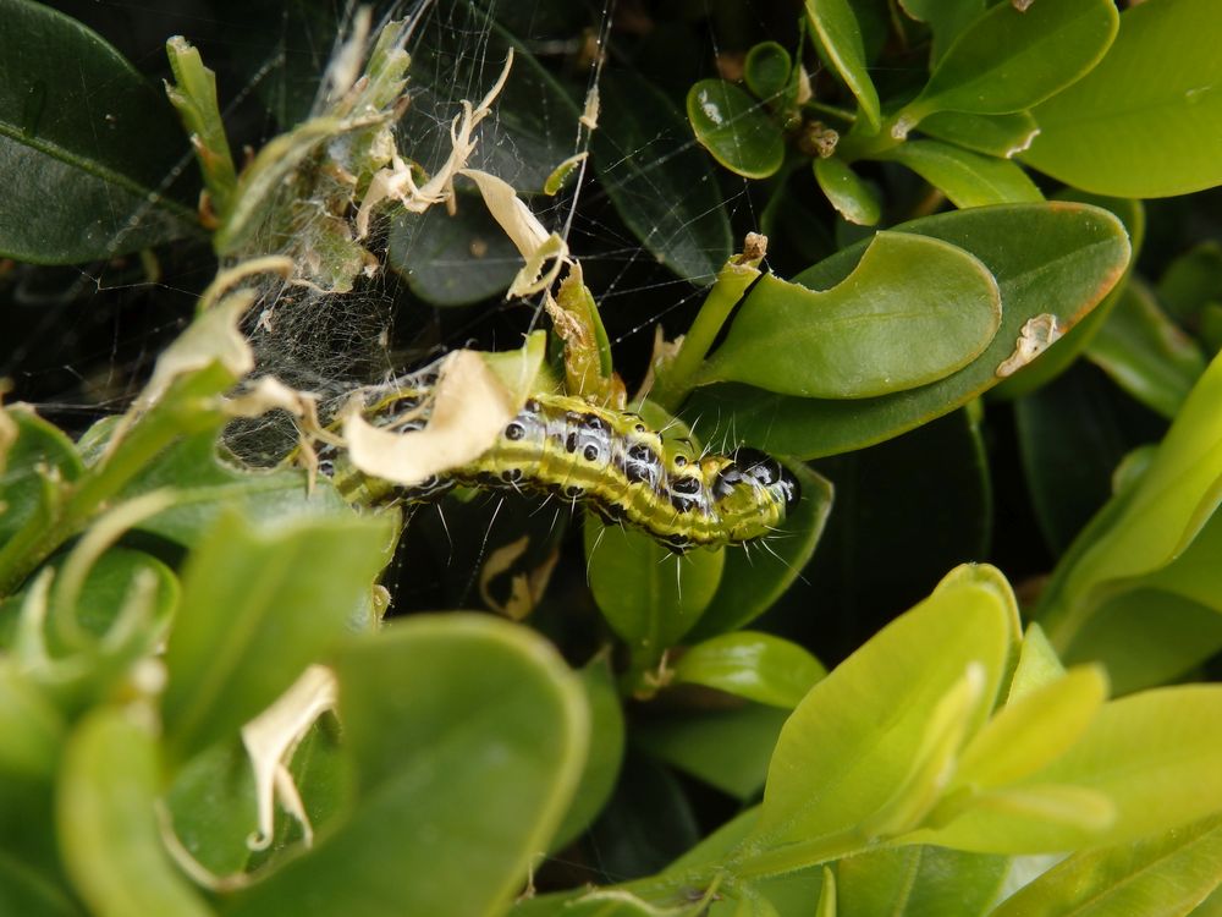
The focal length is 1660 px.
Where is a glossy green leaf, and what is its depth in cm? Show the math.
Position in the image: (1027, 291)
Endpoints: (744, 438), (1118, 221)
Size in the image = √((1118 − 744)² + (438 − 221)²) = 432 px
Physical size ≈ 2.3 cm
Depth = focal length × physical size / size in the image = 1660 × 2.3 / 432 = 8.8 cm
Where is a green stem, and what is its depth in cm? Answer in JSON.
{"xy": [704, 331], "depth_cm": 9.1}
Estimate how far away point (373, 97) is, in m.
0.087
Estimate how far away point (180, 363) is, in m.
0.068
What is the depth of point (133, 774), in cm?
6.0
